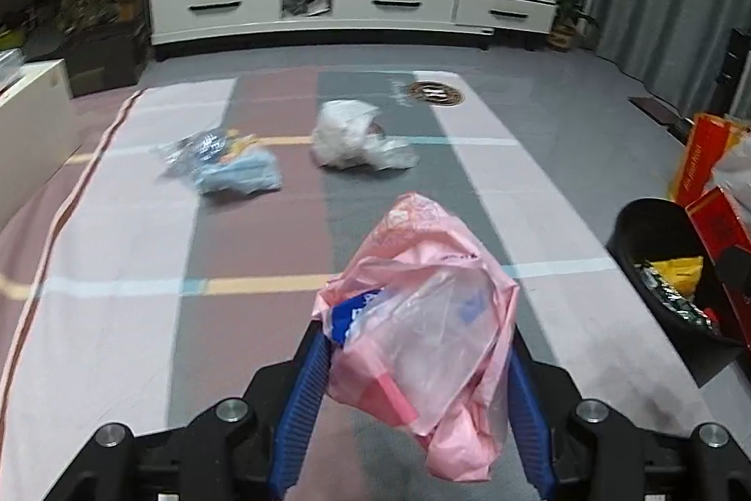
**What would you say the width of the pink plastic bag @ (421, 309) is?
[1] 5 centimetres
[2] 18 centimetres
[3] 8 centimetres
[4] 12 centimetres**
1

**From where this photo was taken, how far away is the pink plastic bag @ (421, 309)?
[1] 10 centimetres
[2] 34 centimetres
[3] 5 centimetres
[4] 18 centimetres**
1

**How far is the pink plastic bag @ (421, 309) located from the white plastic bag @ (349, 137)?
[1] 31 centimetres
[2] 10 centimetres
[3] 55 centimetres
[4] 18 centimetres**
1

